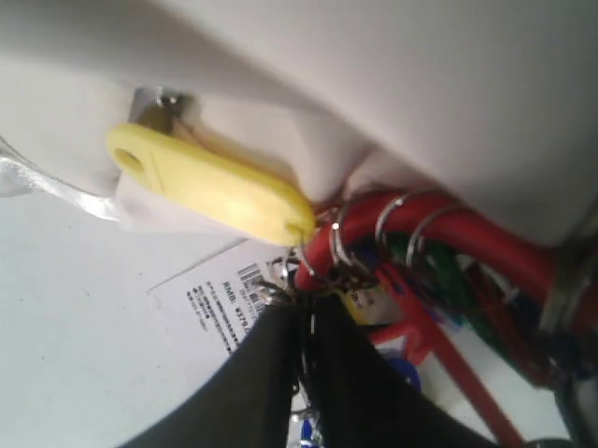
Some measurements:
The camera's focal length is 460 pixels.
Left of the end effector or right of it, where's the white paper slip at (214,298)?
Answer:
Left
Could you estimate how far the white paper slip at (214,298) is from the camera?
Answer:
Roughly 0.170 meters
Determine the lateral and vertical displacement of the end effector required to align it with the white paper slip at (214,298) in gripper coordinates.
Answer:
Left 0.032 meters; down 0.021 meters
